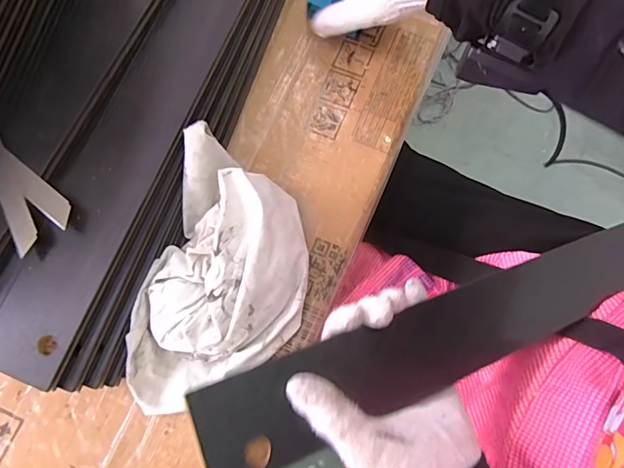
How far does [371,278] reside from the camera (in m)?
0.456

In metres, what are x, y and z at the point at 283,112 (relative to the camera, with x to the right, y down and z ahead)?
(-0.027, -0.116, 0.420)

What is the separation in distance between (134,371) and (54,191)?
151 millimetres

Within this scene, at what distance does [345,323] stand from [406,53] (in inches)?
11.23

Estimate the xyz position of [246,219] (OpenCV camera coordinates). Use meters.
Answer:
(-0.051, -0.011, 0.340)

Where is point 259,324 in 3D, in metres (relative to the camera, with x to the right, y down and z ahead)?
(-0.042, 0.072, 0.347)

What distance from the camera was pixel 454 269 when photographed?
46.1 cm

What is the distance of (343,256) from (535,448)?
0.203 metres

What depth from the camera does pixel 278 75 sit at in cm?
42.9

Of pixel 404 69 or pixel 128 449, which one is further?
pixel 404 69

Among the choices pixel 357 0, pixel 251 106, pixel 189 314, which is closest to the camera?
pixel 189 314

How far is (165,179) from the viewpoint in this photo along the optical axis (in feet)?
1.157

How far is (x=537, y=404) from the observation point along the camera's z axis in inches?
12.79

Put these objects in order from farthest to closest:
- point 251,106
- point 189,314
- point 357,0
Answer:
point 251,106 > point 357,0 > point 189,314

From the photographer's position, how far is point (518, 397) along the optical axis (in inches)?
13.26

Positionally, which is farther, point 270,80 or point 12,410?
point 270,80

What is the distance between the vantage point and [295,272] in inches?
14.14

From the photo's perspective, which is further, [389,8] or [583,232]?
[583,232]

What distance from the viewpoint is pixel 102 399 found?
357 mm

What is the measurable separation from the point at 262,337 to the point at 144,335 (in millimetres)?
93

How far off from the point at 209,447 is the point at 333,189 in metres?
0.259

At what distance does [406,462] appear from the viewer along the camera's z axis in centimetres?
24.6

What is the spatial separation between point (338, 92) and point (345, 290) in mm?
204
